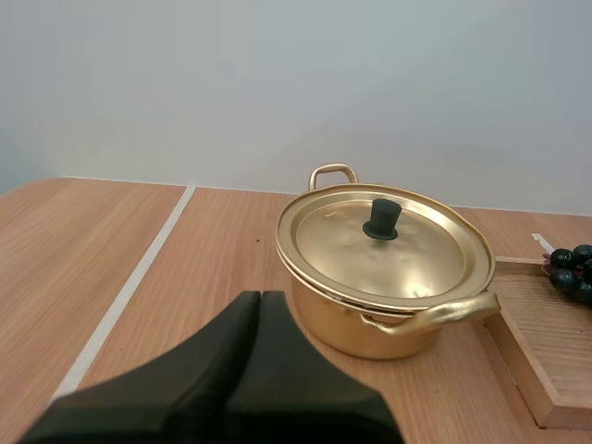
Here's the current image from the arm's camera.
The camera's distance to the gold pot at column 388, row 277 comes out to 24.6 cm.
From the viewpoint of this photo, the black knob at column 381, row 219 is 27.0 cm away.
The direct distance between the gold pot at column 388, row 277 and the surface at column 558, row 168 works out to 37.1 cm.
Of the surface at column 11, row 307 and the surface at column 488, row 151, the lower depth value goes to the surface at column 11, row 307.
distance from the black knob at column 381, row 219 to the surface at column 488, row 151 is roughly 27.4 cm
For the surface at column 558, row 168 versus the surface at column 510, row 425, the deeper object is the surface at column 558, row 168.
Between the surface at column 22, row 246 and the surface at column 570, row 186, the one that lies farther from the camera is the surface at column 570, row 186.
